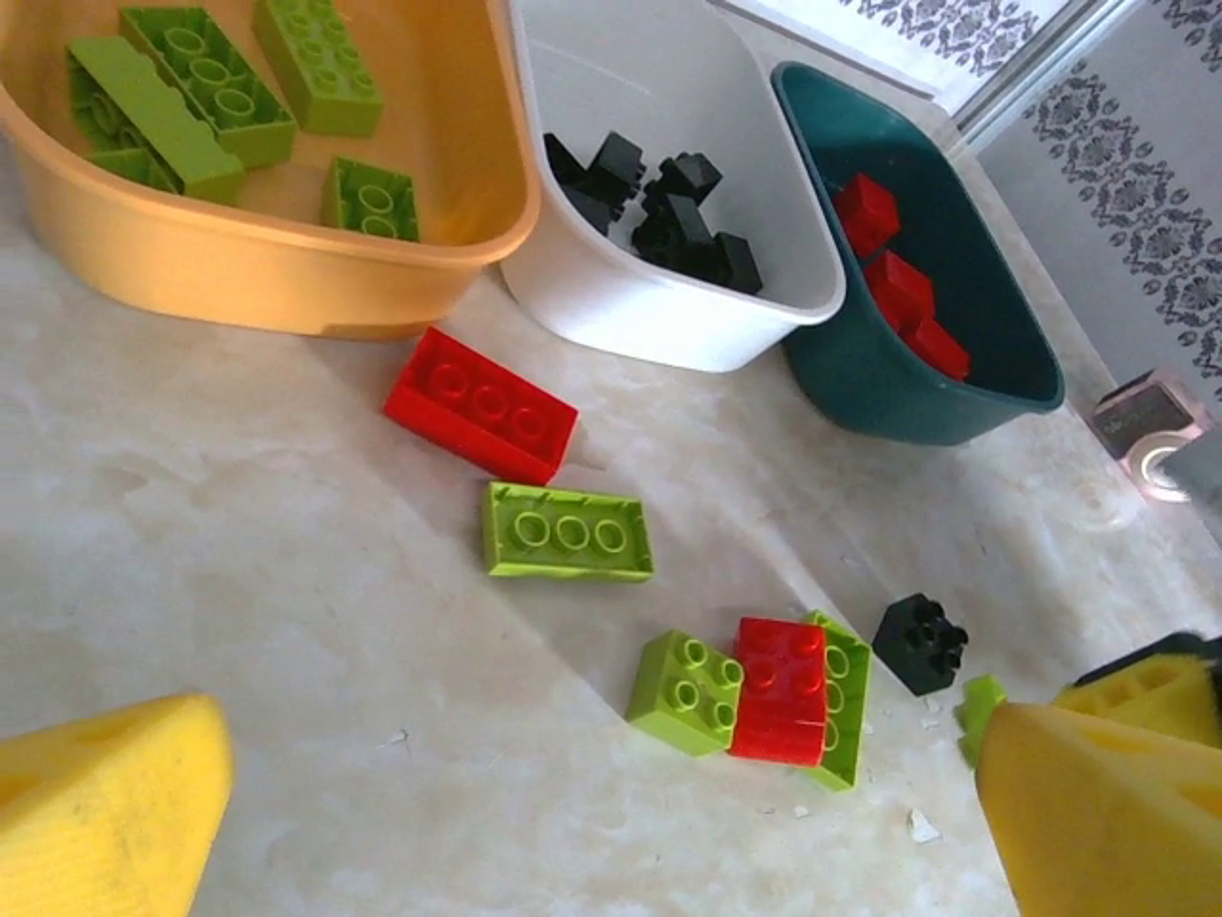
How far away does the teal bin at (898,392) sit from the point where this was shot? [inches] about 14.5in
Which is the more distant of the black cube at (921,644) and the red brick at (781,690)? the black cube
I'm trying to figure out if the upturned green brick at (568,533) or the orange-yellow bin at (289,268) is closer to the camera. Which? the orange-yellow bin
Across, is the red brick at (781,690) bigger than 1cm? yes
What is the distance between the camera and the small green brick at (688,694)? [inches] about 10.0in
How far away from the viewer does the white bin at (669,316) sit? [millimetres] about 311mm
